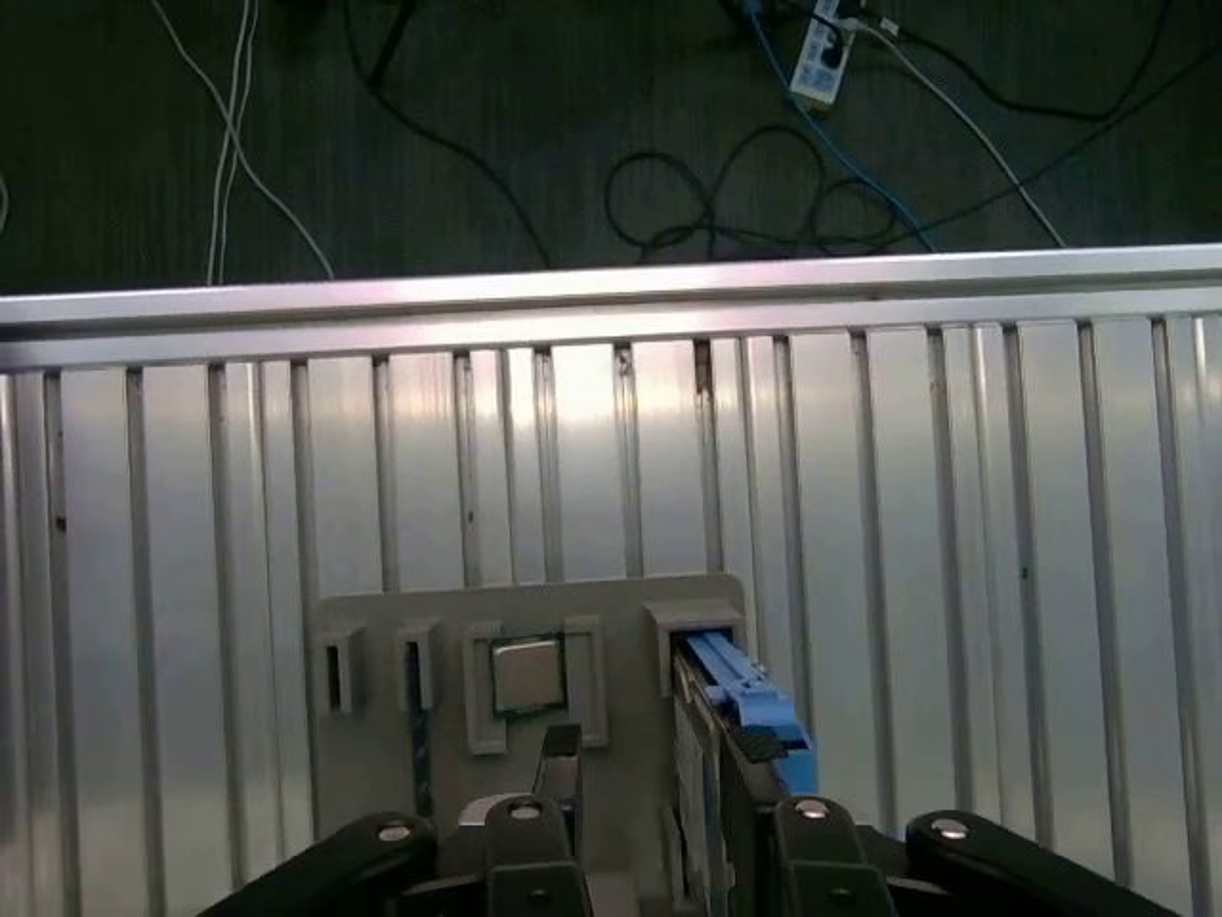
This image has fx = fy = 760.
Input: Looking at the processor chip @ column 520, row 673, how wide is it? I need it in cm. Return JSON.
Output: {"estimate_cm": 3}
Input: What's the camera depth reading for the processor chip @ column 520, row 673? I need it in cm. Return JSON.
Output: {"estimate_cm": 35}
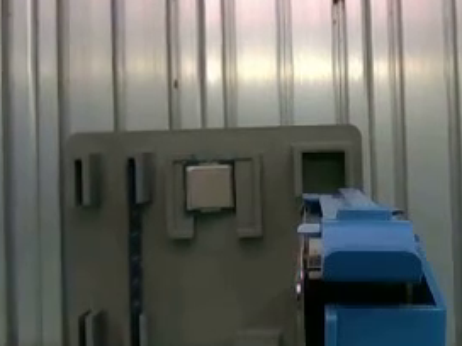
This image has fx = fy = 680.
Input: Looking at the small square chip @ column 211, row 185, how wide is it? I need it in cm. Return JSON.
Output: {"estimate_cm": 3}
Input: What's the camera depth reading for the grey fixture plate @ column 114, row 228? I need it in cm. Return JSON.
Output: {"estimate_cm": 47}
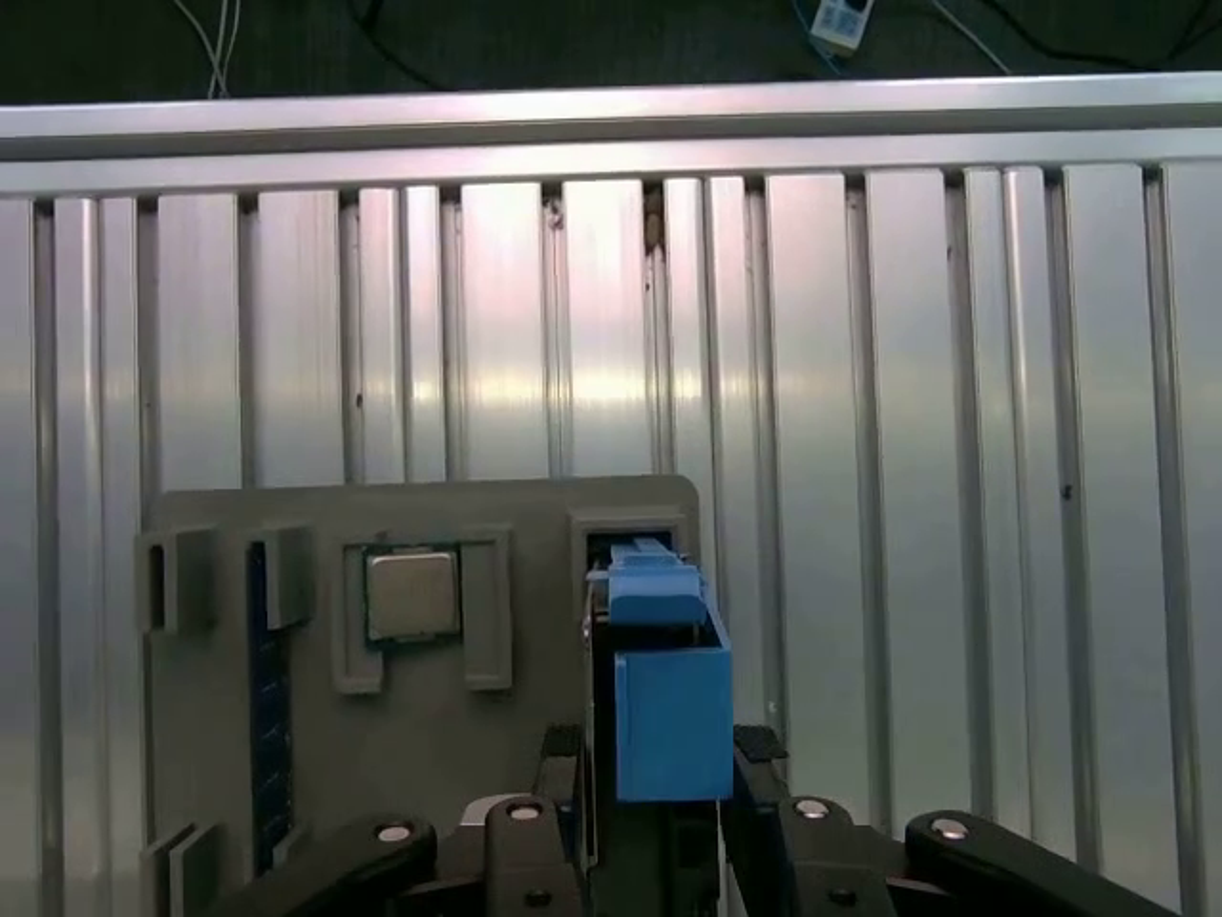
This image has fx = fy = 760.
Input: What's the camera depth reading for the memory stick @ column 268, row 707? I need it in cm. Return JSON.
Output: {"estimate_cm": 27}
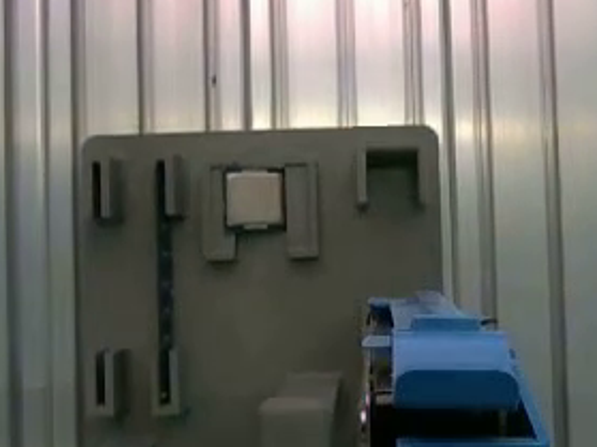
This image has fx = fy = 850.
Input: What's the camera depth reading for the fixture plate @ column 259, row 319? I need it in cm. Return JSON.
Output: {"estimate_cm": 49}
